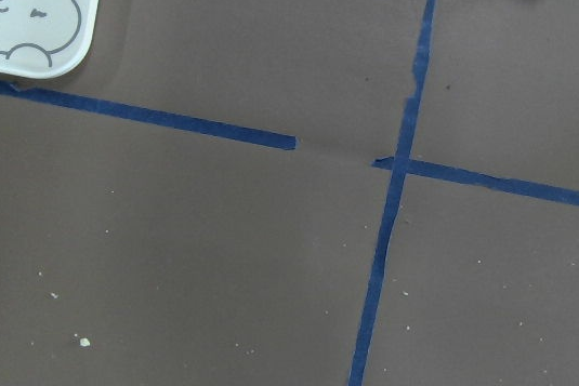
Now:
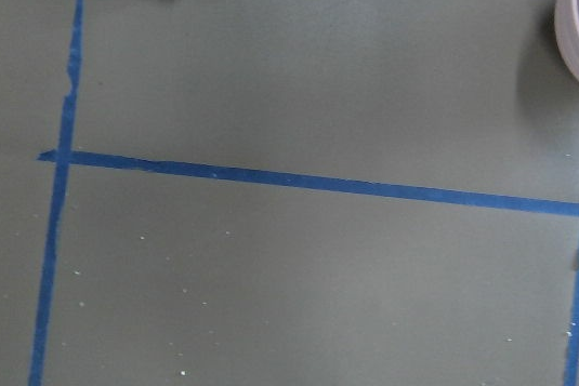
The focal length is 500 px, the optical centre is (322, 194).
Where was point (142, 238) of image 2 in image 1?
[479, 262]
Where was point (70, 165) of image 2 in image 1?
[407, 175]
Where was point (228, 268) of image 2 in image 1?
[571, 303]
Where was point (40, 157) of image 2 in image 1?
[376, 163]
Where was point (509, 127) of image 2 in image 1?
out of view
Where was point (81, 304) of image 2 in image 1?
[407, 328]
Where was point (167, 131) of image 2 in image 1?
[516, 145]
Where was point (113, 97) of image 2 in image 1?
[460, 104]
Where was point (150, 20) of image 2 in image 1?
[509, 20]
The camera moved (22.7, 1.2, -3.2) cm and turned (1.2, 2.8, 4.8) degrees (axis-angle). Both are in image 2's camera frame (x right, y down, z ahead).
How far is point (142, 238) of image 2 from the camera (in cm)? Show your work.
Same point in image 1: (479, 262)
Lens distortion: small
With the camera's turn undone = (479, 262) rotated by (-1.2, -2.8, -4.8) degrees = (458, 259)
Disparity in x = 458 - 142 = 316 px
Pixels from centre = 458 - 322 = 136 px
Depth = (focal length * move right - pixels from centre * move ahead) / disparity = (500 * 22.7 - 136 * (-3.2)) / 316 = (11350 - (-435.2)) / 316 = 11785.2 / 316 = 37.3 cm
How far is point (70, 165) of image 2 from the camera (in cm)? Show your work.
Same point in image 1: (407, 175)
Lens distortion: small
With the camera's turn undone = (407, 175) rotated by (-1.2, -2.8, -4.8) degrees = (381, 180)
Disparity in x = 381 - 70 = 311 px
Pixels from centre = 381 - 322 = 59 px
Depth = (focal length * move right - pixels from centre * move ahead) / disparity = (500 * 22.7 - 59 * (-3.2)) / 311 = (11350 - (-188.8)) / 311 = 11538.8 / 311 = 37.1 cm
